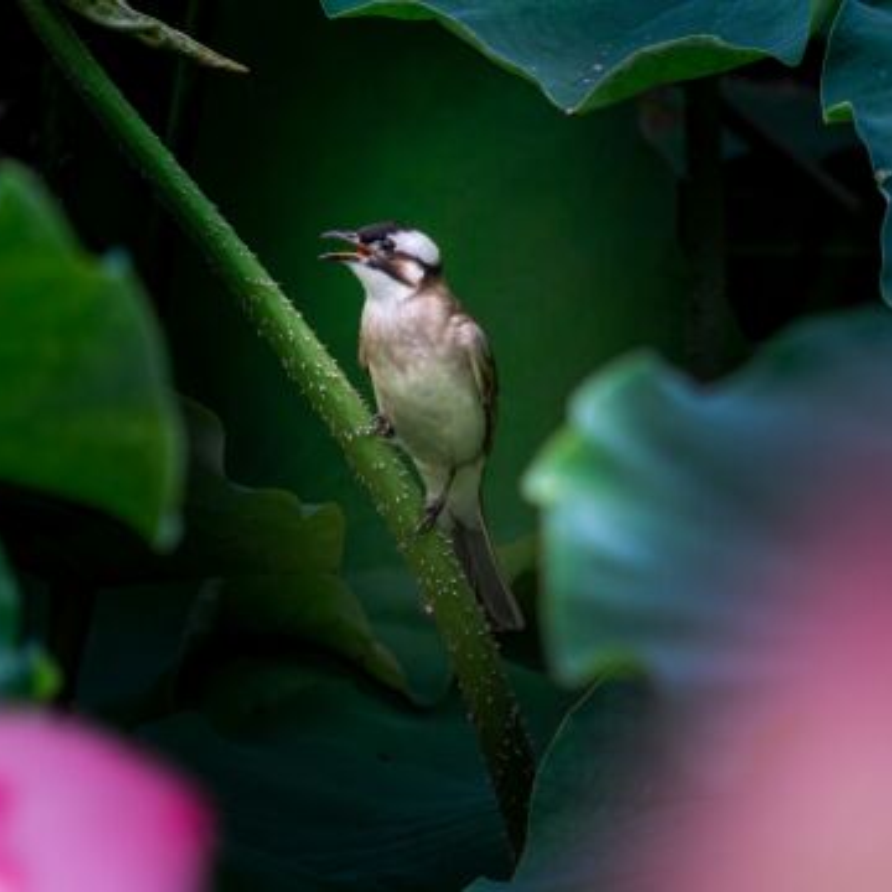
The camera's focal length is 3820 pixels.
What's your best estimate of how long the bird at 429,392 is?
approximately 17 cm
